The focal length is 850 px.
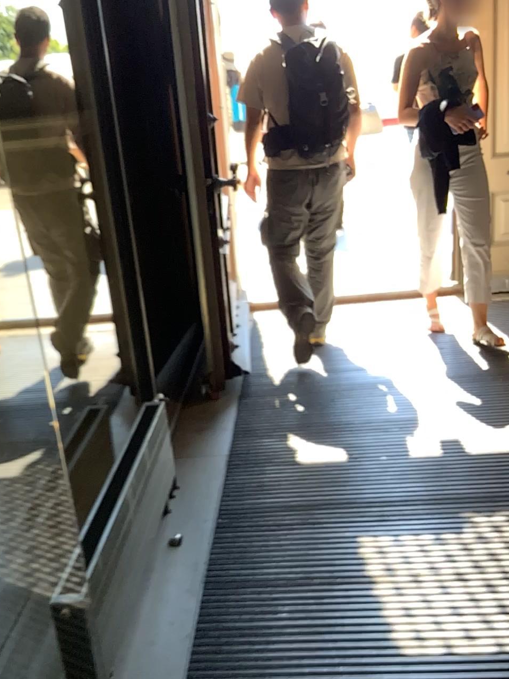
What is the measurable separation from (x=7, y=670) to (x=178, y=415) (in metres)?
1.74

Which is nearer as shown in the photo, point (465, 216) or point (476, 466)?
point (476, 466)

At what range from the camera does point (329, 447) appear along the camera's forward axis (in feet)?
10.9

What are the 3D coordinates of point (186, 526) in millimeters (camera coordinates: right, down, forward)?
(-228, 628, 2818)

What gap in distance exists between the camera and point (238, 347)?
406 cm

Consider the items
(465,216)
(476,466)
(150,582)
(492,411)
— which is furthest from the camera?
(465,216)

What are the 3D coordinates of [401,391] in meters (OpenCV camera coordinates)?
(0.65, 0.23, 3.80)

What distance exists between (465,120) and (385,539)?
2.34 metres

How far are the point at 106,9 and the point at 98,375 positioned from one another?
175 cm

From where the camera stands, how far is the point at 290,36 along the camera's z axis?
4037mm

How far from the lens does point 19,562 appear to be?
9.02 ft

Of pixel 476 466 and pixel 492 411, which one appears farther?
pixel 492 411

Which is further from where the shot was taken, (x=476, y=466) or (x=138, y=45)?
(x=138, y=45)

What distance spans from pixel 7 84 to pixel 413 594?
2650mm

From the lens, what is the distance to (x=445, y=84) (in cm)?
412

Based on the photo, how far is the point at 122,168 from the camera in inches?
128

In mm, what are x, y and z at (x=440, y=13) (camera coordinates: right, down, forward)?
(826, -1443, 3928)

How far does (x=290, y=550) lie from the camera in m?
2.66

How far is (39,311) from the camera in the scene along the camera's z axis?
4.00m

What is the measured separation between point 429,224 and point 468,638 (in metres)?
2.56

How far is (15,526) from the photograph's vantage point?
9.81 feet

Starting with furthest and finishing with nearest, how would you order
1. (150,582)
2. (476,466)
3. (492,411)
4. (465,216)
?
1. (465,216)
2. (492,411)
3. (476,466)
4. (150,582)

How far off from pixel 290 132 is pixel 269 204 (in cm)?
34
